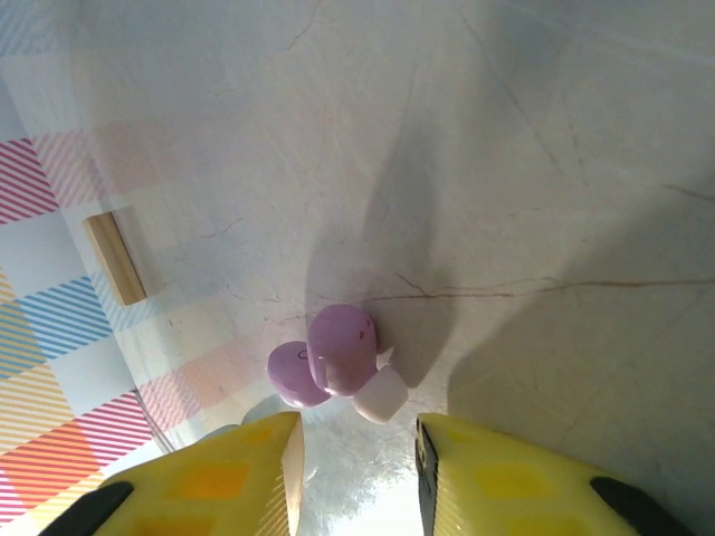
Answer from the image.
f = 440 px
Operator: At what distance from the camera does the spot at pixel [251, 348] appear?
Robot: 6.5 inches
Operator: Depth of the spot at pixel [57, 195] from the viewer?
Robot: 18.0 inches
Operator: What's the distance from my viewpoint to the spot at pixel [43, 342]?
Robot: 21.3 inches
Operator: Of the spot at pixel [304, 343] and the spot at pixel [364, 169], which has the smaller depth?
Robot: the spot at pixel [364, 169]
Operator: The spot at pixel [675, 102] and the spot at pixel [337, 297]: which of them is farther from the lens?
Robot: the spot at pixel [337, 297]
